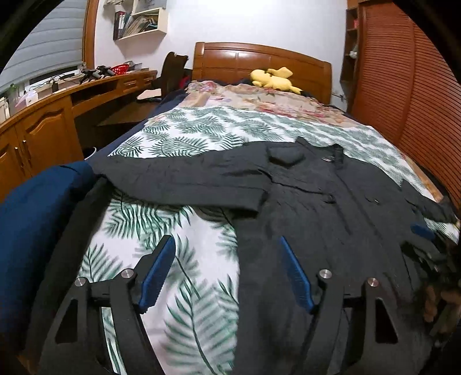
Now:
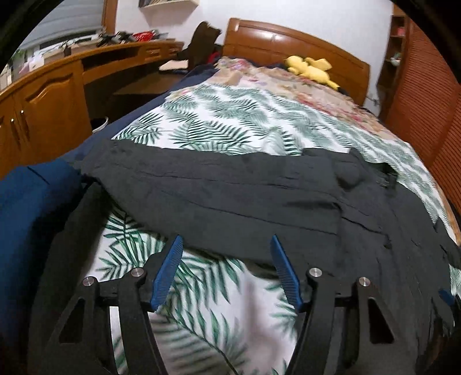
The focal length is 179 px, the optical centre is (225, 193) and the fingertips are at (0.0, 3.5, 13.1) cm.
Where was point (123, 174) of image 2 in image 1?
[120, 172]
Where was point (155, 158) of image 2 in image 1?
[140, 163]
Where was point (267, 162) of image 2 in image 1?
[213, 155]
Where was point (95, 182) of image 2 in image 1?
[102, 177]
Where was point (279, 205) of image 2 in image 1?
[216, 176]
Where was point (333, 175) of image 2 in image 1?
[266, 156]
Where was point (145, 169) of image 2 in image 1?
[134, 169]
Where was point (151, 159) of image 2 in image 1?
[137, 164]
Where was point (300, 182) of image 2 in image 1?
[233, 163]
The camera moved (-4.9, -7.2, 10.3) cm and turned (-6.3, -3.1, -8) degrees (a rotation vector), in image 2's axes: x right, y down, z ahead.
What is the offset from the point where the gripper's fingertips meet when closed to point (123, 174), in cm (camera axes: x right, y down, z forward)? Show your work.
Match in image 1: (120, 172)
Lens distortion: too large to triangulate
Estimated depth ≈ 18.8 cm
Right of the camera ≈ -12.3 cm
Down from the camera ≈ -2.3 cm
Offset = (right, down, depth) - fingertips = (-12.3, -2.3, 18.8) - (0.0, 3.5, 13.1) = (-12.3, -5.8, 5.7) cm
Is that point where the fingertips would close? no
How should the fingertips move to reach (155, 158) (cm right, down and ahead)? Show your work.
Match in image 1: (140, 163)
Lens distortion: too large to triangulate
Estimated depth ≈ 22.2 cm
Right of the camera ≈ -9.4 cm
Down from the camera ≈ -4.6 cm
Offset = (right, down, depth) - fingertips = (-9.4, -4.6, 22.2) - (0.0, 3.5, 13.1) = (-9.4, -8.1, 9.1) cm
Is that point where the fingertips would close? no
